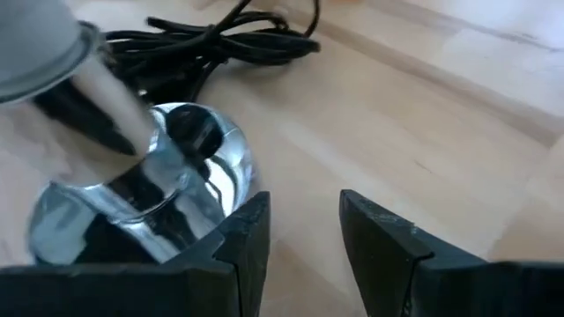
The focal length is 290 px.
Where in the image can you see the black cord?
(220, 44)

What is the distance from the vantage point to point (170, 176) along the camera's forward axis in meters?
0.112

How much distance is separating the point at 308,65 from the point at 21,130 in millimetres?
143

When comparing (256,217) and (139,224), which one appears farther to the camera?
(139,224)

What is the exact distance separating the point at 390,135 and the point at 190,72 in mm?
125

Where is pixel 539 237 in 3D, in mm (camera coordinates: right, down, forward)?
(95, 29, 105)

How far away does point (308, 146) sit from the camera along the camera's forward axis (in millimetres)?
145

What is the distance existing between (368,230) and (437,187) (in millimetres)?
60

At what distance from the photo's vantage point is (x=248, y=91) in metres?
0.175

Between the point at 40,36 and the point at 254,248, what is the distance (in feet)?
0.228

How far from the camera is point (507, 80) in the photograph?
144mm

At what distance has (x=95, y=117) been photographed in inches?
3.09

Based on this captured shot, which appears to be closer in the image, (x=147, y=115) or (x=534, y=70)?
(x=147, y=115)

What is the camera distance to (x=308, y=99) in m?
0.162

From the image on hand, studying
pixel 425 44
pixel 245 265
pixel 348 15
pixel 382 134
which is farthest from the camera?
pixel 348 15

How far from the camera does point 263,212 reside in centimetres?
8.6

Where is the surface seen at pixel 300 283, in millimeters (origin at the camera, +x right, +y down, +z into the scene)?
(7, 49, 112)

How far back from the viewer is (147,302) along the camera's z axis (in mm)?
36
